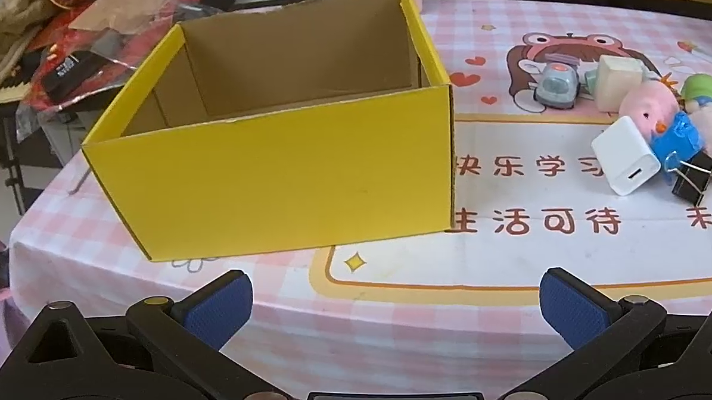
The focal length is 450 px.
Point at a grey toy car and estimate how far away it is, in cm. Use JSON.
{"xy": [557, 87], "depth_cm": 41.1}
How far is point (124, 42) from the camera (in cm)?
60.8
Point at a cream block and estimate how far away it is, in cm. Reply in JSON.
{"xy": [619, 80], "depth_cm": 39.3}
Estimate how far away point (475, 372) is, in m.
0.27
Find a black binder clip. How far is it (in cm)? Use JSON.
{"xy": [693, 176], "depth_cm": 30.2}
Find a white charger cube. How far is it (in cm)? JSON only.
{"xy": [626, 163], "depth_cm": 31.4}
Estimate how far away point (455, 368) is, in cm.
27.5
